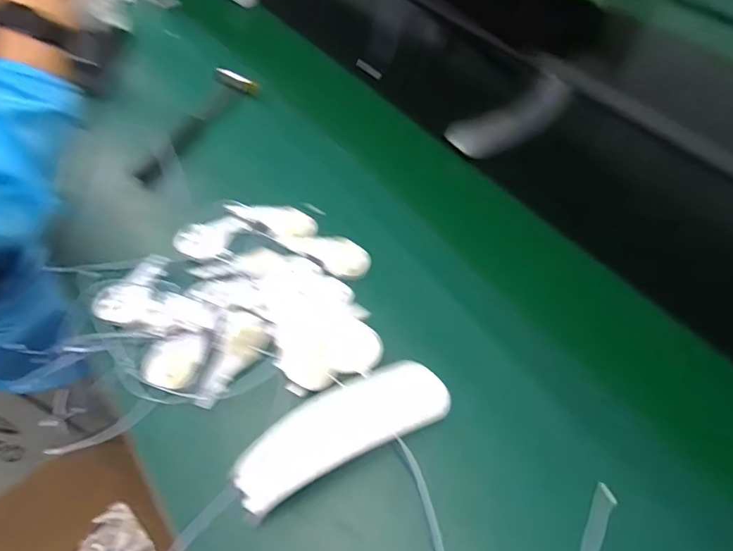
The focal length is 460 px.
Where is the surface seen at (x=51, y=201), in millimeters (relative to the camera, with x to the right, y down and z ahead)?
(-310, -73, 453)

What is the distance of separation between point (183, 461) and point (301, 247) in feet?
0.815

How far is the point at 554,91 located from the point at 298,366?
1.859 ft

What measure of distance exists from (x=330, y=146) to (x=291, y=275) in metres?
0.371

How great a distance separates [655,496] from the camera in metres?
0.585

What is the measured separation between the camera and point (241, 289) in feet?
1.609

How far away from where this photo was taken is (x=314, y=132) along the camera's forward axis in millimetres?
788

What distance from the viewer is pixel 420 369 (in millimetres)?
439

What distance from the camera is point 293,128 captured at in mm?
777

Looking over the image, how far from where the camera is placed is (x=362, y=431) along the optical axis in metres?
0.388

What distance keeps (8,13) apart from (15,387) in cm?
60.6

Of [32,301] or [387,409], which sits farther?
[32,301]

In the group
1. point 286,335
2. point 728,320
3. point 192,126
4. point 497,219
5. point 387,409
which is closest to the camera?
point 387,409

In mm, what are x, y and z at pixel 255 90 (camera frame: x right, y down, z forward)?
(-177, -294, 731)

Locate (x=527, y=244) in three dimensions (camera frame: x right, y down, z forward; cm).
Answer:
(25.6, -4.9, 72.2)

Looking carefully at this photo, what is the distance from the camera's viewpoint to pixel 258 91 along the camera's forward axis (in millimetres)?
744

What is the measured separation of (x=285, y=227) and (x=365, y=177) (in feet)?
0.953

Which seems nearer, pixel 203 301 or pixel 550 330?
pixel 203 301

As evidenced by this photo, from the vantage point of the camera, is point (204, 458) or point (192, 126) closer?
point (204, 458)

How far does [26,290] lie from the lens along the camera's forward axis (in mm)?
669

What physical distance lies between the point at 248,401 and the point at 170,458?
8.3 centimetres

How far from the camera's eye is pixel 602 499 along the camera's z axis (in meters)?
0.381

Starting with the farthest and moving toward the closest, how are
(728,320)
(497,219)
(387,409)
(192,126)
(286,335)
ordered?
(728,320) > (497,219) > (192,126) > (286,335) > (387,409)
